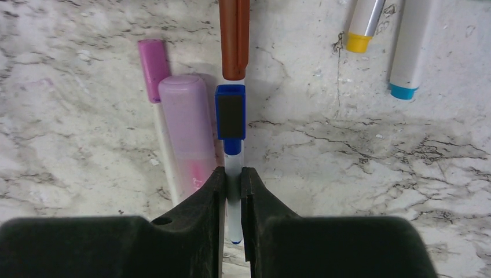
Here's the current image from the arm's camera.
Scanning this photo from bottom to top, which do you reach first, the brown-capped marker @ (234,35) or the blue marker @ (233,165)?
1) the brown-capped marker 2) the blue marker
2
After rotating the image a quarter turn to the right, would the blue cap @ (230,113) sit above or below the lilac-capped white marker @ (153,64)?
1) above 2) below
2
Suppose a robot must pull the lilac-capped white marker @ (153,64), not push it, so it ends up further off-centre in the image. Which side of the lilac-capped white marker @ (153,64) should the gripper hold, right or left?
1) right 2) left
2
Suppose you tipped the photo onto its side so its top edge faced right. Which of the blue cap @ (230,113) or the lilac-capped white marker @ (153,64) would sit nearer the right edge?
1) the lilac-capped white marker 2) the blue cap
1
